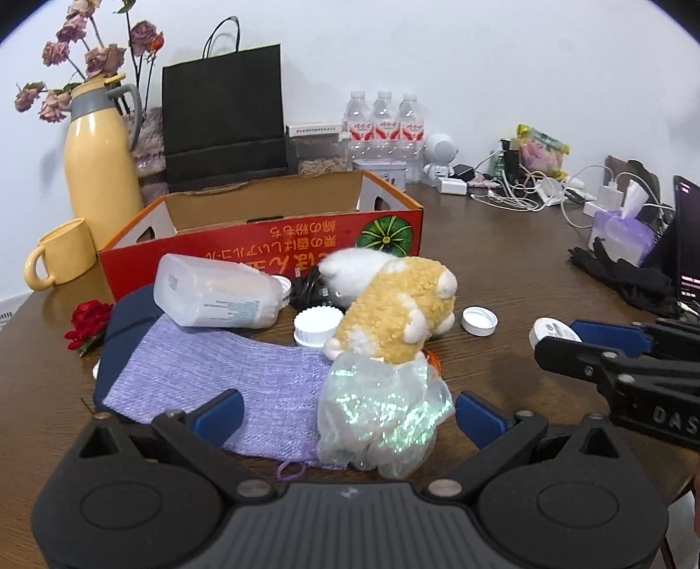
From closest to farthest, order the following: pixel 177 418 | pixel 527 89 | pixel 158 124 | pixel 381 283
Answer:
pixel 177 418 → pixel 381 283 → pixel 158 124 → pixel 527 89

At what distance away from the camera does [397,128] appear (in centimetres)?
64.1

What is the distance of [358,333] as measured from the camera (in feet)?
0.64

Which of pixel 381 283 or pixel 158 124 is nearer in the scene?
pixel 381 283

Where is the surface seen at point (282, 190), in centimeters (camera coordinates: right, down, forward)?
(-10.7, -19.4, 46.8)

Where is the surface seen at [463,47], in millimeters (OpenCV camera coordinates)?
(283, -678, 572)

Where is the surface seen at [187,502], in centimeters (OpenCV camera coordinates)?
(-3.2, 3.6, 5.0)

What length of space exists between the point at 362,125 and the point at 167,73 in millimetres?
441

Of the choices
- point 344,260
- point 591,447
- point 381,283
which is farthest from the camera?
point 344,260

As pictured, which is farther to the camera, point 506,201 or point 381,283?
point 506,201

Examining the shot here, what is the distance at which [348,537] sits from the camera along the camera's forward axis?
4.6 cm

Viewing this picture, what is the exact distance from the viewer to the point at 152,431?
82 mm

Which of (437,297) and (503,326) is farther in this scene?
(503,326)

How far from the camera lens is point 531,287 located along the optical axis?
0.32m

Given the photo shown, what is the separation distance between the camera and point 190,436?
0.255ft

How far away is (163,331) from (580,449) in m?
0.23

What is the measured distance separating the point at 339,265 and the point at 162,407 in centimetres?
16.7

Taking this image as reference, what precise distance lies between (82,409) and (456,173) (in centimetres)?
83.2

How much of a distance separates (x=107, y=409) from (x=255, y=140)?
565 mm

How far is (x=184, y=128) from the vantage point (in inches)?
19.88

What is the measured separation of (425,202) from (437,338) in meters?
0.41

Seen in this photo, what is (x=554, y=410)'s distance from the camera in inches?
7.29

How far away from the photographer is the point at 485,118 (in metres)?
0.69
